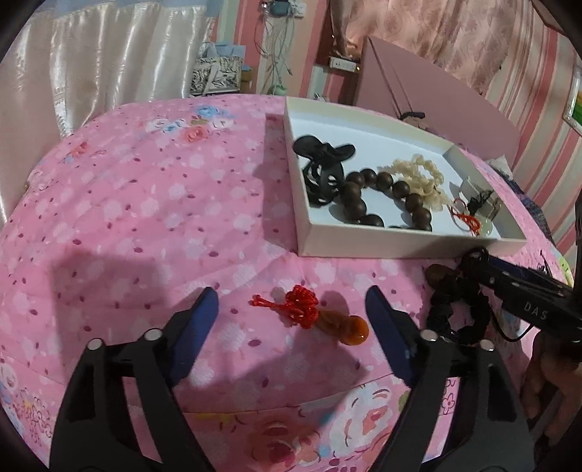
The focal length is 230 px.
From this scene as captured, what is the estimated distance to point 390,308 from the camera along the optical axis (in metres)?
0.09

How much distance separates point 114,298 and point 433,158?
0.45 m

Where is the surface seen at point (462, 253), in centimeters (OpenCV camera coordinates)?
(16.0, 1.7, 16.6)

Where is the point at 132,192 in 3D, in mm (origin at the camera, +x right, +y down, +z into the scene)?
(-126, -34, 145)

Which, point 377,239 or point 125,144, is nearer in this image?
point 377,239

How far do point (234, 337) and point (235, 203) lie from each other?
0.332ft

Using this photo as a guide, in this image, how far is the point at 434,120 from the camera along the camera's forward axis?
43.19 inches

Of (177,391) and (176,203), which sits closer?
(177,391)

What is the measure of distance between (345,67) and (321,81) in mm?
160

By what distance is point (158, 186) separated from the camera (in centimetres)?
15.9

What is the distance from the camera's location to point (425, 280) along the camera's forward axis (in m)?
0.15

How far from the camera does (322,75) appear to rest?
1000 mm

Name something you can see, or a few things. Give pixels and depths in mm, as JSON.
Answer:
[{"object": "red knot", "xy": [301, 306], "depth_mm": 117}]

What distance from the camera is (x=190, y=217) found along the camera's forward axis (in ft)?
0.50

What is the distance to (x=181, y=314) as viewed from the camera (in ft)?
0.27

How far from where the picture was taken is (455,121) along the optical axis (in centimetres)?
110.4

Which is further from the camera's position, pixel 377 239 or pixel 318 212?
pixel 318 212

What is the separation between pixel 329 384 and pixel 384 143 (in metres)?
0.32
